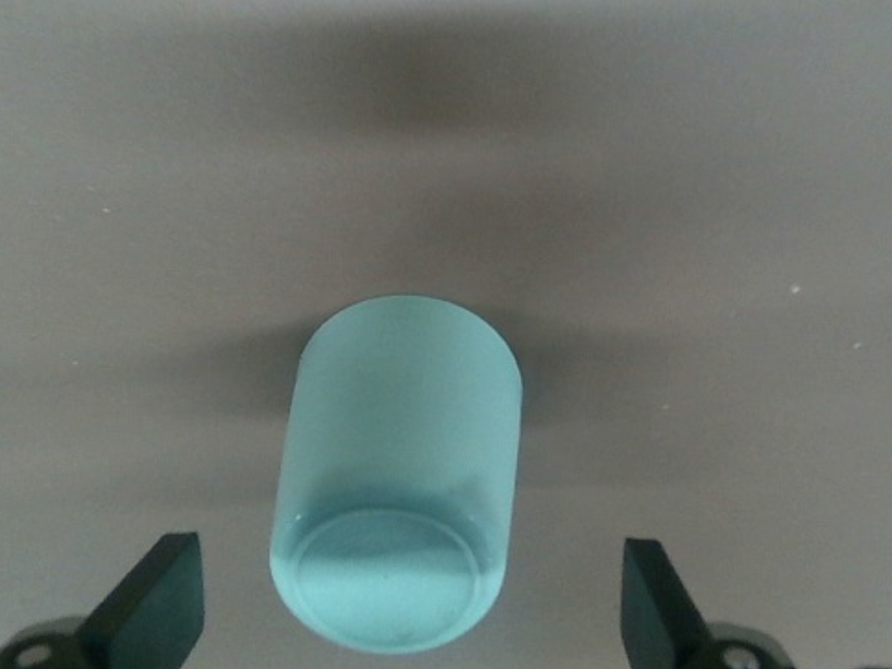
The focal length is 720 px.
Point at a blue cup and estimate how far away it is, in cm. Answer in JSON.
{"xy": [401, 438], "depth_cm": 17.3}
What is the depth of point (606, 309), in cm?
23.2
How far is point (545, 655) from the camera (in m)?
0.295
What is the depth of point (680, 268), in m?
0.226
